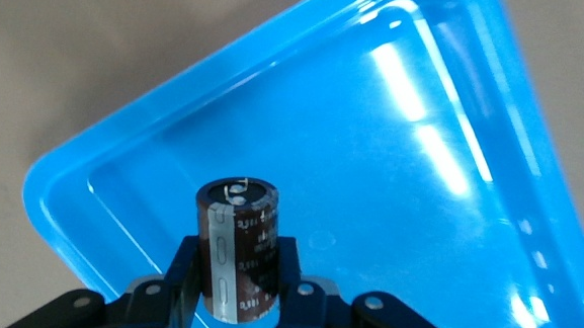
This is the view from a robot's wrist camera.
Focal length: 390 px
From the image, the width of the electrolytic capacitor is estimated at 0.03 m.
End to end, the electrolytic capacitor spans about 0.05 m.
Judging by eye, the electrolytic capacitor is 0.13 m from the camera.
